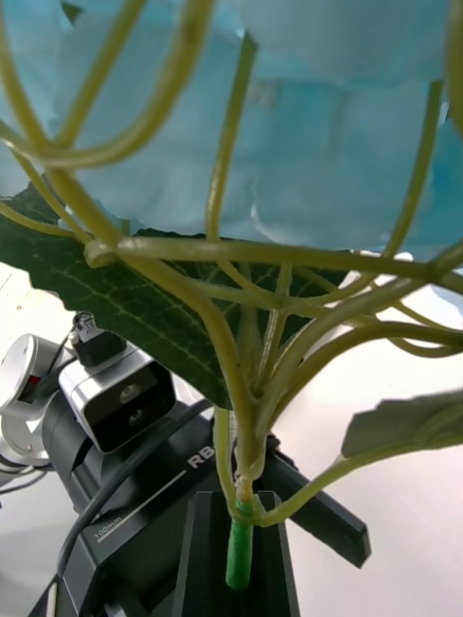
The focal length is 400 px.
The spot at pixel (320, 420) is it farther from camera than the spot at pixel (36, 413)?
yes
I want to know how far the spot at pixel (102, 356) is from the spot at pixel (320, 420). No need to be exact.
The distance is about 0.43 m.
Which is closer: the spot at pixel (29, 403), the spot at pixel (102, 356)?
Should be the spot at pixel (102, 356).
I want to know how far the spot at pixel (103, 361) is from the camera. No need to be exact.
0.18 m.
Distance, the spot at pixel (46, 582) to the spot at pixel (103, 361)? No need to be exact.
roughly 3.33 m
